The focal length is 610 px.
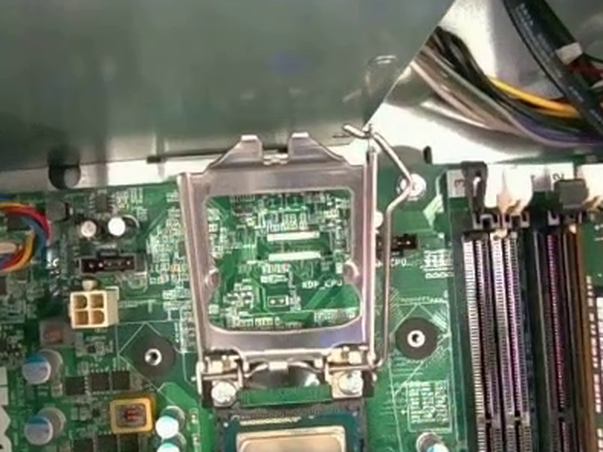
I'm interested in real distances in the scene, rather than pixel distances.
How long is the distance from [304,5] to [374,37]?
0.059 feet

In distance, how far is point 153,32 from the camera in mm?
87

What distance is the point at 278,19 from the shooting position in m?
0.09

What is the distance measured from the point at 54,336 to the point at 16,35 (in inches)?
4.14

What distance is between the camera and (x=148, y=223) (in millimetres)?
172

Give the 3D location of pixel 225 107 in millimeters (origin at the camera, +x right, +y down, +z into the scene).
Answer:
(-16, -25, 130)

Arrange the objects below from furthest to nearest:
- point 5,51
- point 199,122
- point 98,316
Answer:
1. point 98,316
2. point 199,122
3. point 5,51

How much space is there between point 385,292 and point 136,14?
113 mm

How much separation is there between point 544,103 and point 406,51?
3.23 inches

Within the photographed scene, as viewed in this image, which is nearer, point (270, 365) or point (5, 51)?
point (5, 51)

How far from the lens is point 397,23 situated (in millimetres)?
93

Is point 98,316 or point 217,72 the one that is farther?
point 98,316

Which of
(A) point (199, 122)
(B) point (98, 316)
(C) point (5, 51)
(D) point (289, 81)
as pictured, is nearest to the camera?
(C) point (5, 51)

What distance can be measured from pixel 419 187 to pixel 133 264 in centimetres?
8.4

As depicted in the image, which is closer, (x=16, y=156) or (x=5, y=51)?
(x=5, y=51)

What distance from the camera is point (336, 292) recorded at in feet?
0.57

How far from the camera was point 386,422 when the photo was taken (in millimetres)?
172

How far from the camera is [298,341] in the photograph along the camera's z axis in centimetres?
16.5

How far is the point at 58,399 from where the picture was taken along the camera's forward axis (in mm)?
166

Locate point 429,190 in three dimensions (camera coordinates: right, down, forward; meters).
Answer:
(0.037, -0.010, 0.177)

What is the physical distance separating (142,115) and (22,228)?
0.06 m

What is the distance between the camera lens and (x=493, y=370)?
171 millimetres

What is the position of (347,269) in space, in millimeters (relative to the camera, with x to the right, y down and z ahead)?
(13, 12, 171)
